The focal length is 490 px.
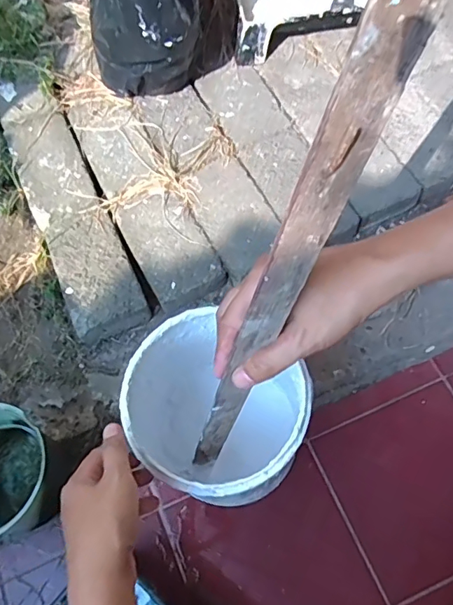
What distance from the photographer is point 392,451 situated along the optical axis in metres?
0.619

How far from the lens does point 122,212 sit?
2.556 ft

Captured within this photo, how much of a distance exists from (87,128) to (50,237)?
8.52 inches

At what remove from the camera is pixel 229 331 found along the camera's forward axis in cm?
36.0

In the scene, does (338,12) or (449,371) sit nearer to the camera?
(449,371)

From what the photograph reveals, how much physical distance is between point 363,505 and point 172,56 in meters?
0.688

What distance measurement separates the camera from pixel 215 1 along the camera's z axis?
2.973ft

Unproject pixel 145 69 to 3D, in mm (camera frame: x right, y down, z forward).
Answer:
(-130, -376, 793)

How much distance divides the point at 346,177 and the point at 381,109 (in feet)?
0.113

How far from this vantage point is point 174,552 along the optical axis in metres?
0.592

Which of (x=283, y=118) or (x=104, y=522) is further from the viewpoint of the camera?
(x=283, y=118)

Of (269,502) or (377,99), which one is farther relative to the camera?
(269,502)

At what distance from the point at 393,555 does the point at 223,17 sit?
91.0 cm

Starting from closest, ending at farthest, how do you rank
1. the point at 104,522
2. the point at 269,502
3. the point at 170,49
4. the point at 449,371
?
the point at 104,522 < the point at 269,502 < the point at 449,371 < the point at 170,49

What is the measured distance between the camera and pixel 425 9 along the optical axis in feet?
0.550

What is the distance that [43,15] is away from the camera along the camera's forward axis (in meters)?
0.954

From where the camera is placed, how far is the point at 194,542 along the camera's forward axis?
59.4 centimetres

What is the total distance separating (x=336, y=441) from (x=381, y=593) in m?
0.174

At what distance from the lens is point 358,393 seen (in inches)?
25.91

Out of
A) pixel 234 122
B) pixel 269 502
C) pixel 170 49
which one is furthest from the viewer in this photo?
pixel 234 122

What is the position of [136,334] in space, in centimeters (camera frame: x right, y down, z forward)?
(-13.2, 4.7, 71.8)

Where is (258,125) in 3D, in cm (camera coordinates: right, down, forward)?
(5.4, -29.6, 82.7)

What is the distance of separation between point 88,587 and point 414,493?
42.5 cm
